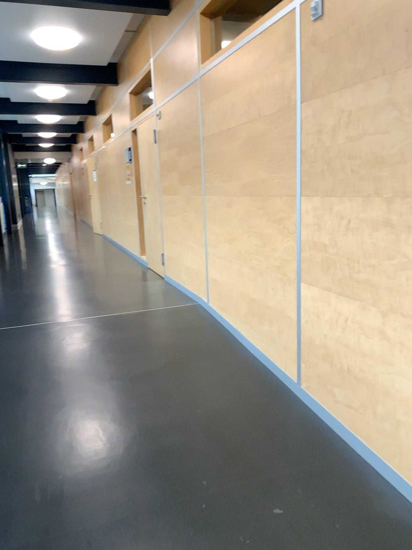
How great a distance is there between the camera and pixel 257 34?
280 centimetres

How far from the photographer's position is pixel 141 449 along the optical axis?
232 cm

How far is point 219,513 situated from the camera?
6.23 feet

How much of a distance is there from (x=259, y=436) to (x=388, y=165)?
1.49 metres

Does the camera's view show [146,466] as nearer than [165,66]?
Yes

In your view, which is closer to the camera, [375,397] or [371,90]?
[371,90]

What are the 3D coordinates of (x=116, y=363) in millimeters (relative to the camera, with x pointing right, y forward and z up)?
(-640, 3270, -675)

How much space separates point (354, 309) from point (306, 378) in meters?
0.71

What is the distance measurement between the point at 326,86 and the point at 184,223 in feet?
8.28

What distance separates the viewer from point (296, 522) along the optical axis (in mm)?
1858

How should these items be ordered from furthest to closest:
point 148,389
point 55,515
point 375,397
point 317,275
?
point 148,389, point 317,275, point 375,397, point 55,515

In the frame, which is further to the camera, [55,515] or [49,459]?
[49,459]

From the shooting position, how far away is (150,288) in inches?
194

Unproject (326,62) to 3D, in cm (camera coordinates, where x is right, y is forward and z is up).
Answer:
(59, 223, 101)

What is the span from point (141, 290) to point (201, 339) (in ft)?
4.84

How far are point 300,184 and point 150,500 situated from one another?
1759 mm

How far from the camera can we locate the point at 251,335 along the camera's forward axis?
335 cm

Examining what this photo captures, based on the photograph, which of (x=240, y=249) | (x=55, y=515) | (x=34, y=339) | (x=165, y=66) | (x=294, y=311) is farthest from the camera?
(x=165, y=66)

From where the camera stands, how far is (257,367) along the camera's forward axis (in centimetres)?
319

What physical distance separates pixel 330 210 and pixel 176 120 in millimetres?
2746

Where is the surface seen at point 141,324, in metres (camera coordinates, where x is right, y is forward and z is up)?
(-0.56, 4.02, -0.49)

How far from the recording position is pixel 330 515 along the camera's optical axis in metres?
1.89

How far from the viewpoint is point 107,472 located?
2143mm
